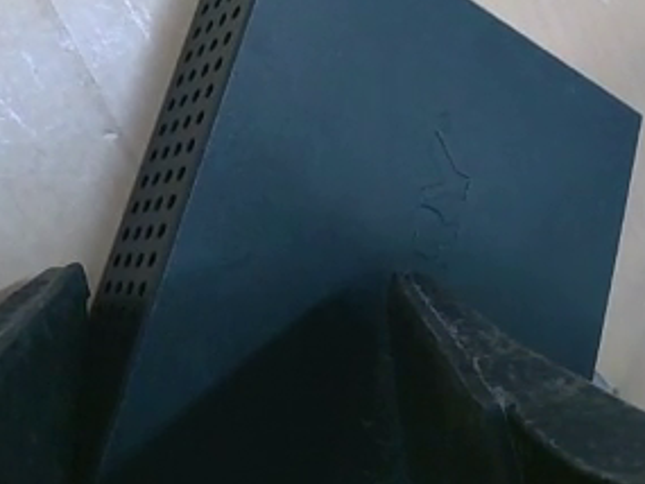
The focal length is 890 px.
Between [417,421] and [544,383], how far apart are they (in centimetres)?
3.6

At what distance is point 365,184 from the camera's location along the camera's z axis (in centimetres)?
15.7

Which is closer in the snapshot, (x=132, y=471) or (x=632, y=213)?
(x=132, y=471)

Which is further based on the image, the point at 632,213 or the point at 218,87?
the point at 632,213

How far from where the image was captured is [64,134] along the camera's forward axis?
15.0 centimetres

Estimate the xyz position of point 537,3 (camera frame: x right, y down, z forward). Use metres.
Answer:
(0.053, -0.059, 0.219)

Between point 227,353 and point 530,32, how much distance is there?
122mm

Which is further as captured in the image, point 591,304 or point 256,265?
point 591,304

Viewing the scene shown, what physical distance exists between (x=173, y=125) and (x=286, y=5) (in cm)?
2.8

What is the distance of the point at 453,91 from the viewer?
0.168 m

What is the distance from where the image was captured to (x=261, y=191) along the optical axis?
14.6 cm

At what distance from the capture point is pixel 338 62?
6.06 inches

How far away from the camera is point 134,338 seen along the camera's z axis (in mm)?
135

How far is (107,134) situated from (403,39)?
0.185 feet

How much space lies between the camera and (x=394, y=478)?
0.159 meters

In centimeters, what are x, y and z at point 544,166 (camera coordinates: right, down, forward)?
(4.5, -1.5, 18.1)

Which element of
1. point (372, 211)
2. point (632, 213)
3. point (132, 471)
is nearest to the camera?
point (132, 471)

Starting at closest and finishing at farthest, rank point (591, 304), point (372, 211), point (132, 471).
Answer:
point (132, 471) → point (372, 211) → point (591, 304)

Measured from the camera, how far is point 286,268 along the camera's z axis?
148 mm

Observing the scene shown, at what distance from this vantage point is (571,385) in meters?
0.096

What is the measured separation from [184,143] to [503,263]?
0.222 feet

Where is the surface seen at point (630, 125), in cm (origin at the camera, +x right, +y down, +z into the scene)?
(6.7, -2.6, 19.6)

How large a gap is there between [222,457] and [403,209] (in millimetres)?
54
